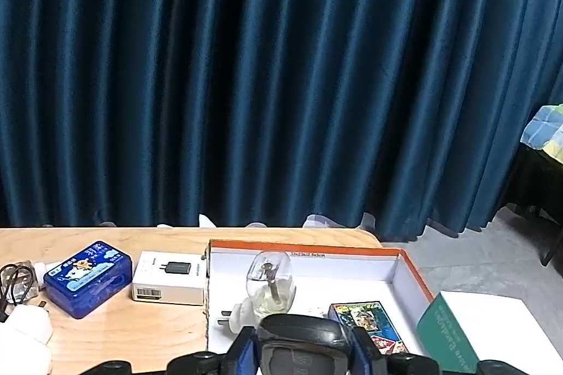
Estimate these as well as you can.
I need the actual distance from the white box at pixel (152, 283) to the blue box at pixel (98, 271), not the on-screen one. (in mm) The 3D distance between the white box at pixel (152, 283) and the blue box at pixel (98, 271) comes to 55 millimeters.
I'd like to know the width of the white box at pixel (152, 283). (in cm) The real width of the white box at pixel (152, 283) is roughly 7.2 centimeters.
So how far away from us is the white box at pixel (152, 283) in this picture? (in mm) In this image, the depth of the white box at pixel (152, 283) is roughly 367 millimeters.
